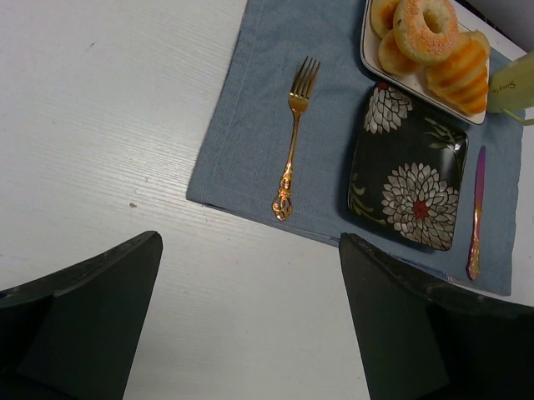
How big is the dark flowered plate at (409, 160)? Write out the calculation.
Physical span: about 20.2 cm
Opposite edges: (396, 238), (418, 99)
Span in the image = sqrt((418 - 396)^2 + (238 - 99)^2) = 141 px
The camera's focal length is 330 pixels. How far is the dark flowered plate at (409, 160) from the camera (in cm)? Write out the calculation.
Distance = focal length * physical span / span in the image = 330 * 20.2 / 141 = 47.3 cm
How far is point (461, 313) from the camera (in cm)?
6.1
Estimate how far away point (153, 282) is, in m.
0.14
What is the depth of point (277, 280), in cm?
38.1
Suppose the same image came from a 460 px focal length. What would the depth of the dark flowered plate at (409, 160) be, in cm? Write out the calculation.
Distance = focal length * physical span / span in the image = 460 * 20.2 / 141 = 65.9 cm
